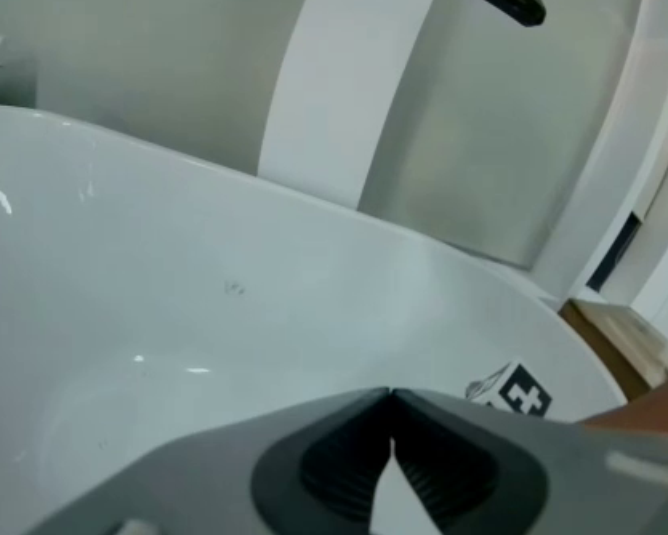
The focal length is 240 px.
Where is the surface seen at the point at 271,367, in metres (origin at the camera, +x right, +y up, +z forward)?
(-0.150, -0.231, 0.543)

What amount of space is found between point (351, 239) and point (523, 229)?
74.7cm

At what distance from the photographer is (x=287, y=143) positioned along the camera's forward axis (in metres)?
0.412

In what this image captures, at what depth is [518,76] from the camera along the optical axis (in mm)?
455

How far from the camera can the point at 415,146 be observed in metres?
0.579

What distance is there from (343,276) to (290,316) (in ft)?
0.470

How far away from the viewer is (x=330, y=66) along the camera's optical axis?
34.2 centimetres

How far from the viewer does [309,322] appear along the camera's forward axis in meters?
0.526

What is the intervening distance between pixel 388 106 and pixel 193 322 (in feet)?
1.866

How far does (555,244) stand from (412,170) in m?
0.750

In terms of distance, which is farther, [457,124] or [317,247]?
[457,124]

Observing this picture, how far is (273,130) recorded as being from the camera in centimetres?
39.8

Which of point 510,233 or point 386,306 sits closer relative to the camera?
point 386,306

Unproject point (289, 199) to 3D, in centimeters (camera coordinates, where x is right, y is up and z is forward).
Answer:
(-8.4, 12.4, 43.8)

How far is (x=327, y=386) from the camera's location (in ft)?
1.868

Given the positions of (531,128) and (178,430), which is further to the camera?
(531,128)

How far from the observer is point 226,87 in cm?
48.9

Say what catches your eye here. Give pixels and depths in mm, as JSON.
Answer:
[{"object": "white wall panel", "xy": [342, 69], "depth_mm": 344}]
